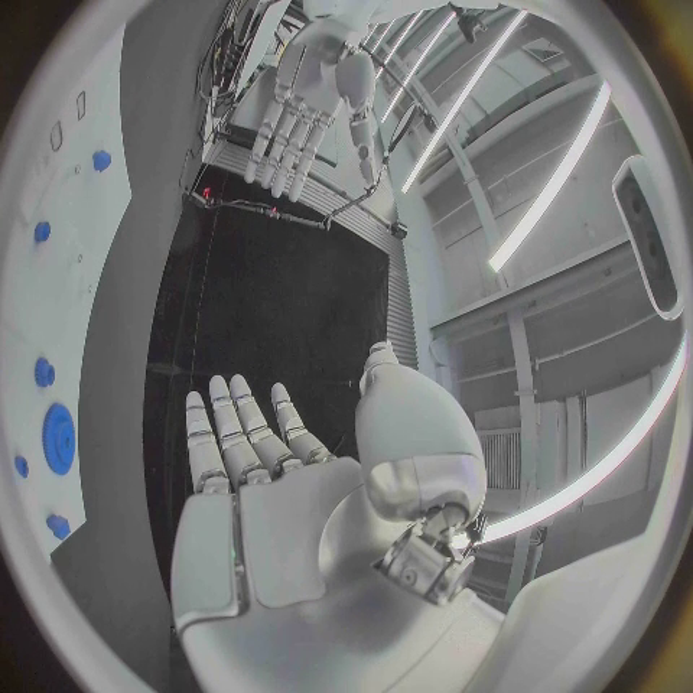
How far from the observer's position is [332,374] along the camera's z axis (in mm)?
1051

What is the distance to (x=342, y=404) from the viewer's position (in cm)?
106.9

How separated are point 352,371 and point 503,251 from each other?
136.3cm

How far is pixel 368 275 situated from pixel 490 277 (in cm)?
205.4

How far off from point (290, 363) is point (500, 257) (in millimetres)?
1609

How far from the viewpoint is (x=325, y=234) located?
1083 mm

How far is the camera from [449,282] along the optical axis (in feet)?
8.532

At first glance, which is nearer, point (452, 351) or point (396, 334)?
point (396, 334)

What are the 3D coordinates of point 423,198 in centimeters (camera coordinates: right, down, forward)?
(142.5, -201.8, 278.2)

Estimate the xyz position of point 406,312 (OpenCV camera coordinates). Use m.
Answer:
(0.581, -0.236, 1.640)

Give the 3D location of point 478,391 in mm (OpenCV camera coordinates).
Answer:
(1771, 469, 2097)

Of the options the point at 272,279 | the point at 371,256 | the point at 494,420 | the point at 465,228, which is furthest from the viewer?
the point at 465,228

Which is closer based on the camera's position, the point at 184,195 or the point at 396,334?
the point at 184,195

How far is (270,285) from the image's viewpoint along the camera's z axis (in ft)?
2.889

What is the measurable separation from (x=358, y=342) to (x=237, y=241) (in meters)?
0.801

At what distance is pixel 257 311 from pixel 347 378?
566mm

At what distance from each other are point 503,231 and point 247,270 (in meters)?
3.185

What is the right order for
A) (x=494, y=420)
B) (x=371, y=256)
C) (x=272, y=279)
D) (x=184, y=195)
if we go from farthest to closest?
(x=494, y=420)
(x=371, y=256)
(x=272, y=279)
(x=184, y=195)

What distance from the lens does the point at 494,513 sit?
1428mm

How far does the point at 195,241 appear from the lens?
66.4cm

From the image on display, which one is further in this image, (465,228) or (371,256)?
(465,228)

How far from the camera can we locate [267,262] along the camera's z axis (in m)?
0.874

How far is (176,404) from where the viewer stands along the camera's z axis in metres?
0.647
